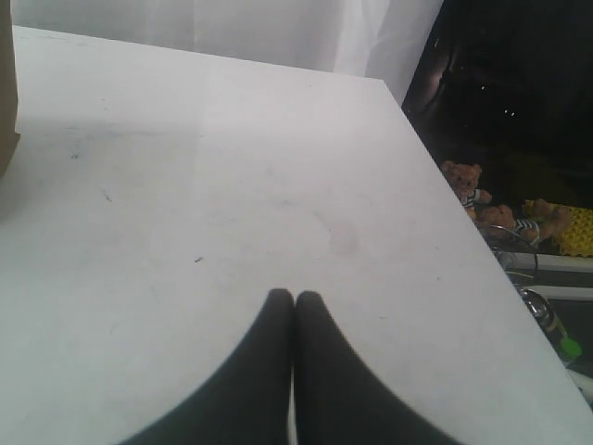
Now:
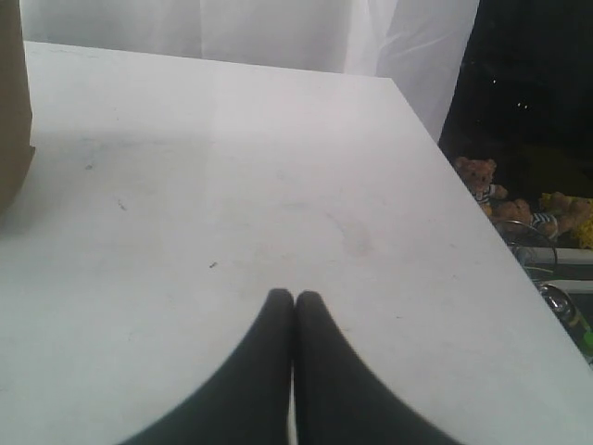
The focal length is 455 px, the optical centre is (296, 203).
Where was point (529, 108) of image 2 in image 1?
[516, 114]
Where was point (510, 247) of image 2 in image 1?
[494, 251]
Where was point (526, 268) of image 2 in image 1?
[508, 273]
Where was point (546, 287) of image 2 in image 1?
[526, 292]
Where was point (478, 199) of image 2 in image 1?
[464, 204]
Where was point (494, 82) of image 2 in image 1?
[483, 88]
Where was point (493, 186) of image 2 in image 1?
[478, 191]
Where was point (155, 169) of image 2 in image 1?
[143, 161]
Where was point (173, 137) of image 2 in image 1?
[162, 130]
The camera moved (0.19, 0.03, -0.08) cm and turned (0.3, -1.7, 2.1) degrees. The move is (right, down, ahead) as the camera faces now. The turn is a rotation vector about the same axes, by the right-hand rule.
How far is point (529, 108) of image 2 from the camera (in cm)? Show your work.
Same point in image 1: (516, 114)
Lens distortion: small
Without the rotation = (516, 114) rotated by (-0.3, 1.7, -2.1) degrees = (529, 107)
Parallax in y = 107 − 108 = -1 px, too small to triangulate
Estimated depth ≈ 251.1 cm
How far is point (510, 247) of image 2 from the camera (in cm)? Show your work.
Same point in image 1: (494, 251)
Lens distortion: small
Without the rotation = (494, 251) rotated by (-0.3, 1.7, -2.1) degrees = (512, 246)
Parallax in x = 512 − 510 = 2 px, too small to triangulate
Estimated depth ≈ 149.3 cm
